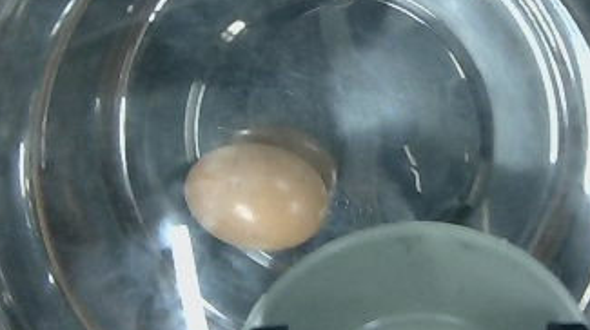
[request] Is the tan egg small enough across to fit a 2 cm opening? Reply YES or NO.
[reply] NO
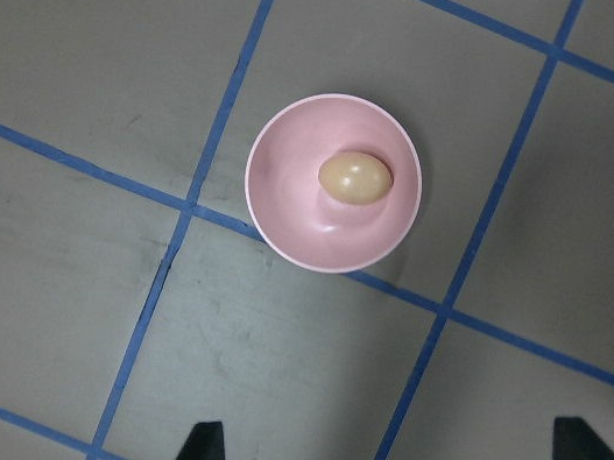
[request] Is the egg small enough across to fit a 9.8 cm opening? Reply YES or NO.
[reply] YES
